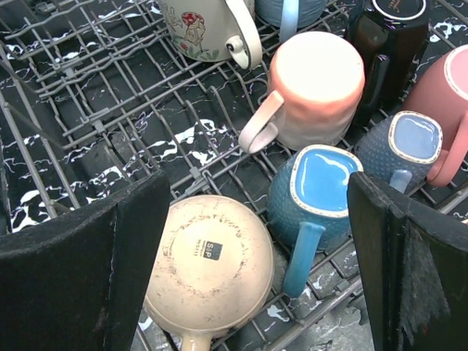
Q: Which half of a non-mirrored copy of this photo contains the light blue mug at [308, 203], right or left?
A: Right.
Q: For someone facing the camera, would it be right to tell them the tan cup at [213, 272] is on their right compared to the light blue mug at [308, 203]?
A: Yes.
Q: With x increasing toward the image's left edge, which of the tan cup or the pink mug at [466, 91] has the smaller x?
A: The pink mug.
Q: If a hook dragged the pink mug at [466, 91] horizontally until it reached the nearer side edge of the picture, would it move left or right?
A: Right.
